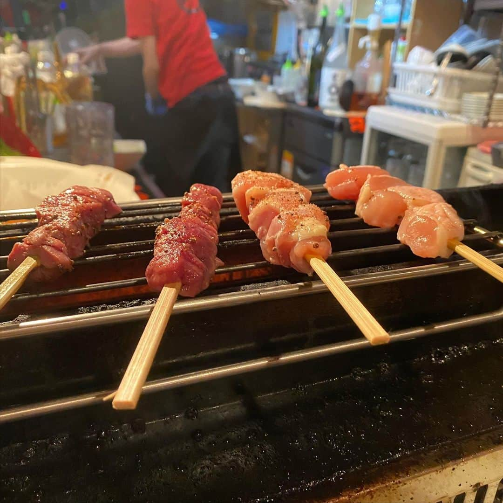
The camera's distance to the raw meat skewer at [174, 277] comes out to 304 millimeters.
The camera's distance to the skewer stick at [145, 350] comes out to 258 millimeters.
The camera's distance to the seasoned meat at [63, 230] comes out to 340 millimeters.
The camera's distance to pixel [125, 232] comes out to 380 millimeters.
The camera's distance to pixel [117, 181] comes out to 492 millimeters.
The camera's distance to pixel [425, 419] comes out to 331 millimeters.
